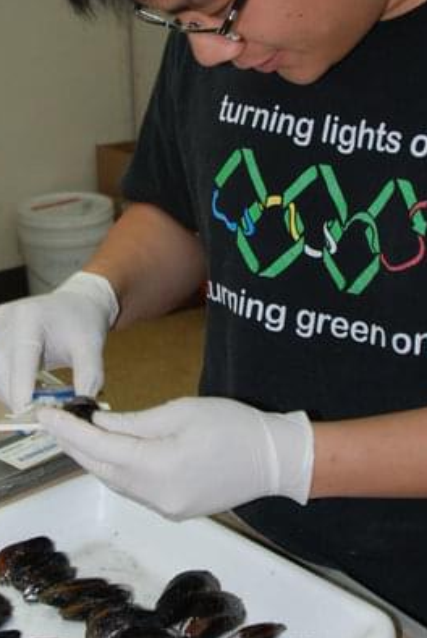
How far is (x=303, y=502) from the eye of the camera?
1010mm

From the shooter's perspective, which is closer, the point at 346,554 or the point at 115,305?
the point at 346,554

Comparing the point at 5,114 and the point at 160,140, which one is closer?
the point at 160,140

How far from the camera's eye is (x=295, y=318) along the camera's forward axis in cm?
112

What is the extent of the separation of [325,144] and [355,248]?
103 mm

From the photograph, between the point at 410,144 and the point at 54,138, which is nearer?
the point at 410,144

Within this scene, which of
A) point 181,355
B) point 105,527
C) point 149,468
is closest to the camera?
point 149,468

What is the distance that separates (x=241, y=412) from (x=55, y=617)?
0.25 metres

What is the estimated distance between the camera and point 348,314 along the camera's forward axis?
3.57 feet

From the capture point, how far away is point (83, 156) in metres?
4.22

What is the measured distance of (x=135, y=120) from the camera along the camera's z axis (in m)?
4.31

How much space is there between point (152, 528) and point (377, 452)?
0.29 meters

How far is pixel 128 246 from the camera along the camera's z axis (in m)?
1.43

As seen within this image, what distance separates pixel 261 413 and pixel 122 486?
0.14 meters

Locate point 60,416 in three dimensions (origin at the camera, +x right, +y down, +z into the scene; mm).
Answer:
(-138, 88, 1063)

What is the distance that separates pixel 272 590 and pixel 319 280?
0.29m

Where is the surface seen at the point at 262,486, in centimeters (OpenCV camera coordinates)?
(4, 14, 101)

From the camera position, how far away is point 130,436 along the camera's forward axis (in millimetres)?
1059

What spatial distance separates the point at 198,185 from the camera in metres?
1.25

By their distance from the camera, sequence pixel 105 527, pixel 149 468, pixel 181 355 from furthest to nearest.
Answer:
pixel 181 355, pixel 105 527, pixel 149 468

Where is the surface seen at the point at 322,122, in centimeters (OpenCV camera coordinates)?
(10, -19, 110)

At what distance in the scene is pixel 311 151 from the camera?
1.10 meters

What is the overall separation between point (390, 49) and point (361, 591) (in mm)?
493
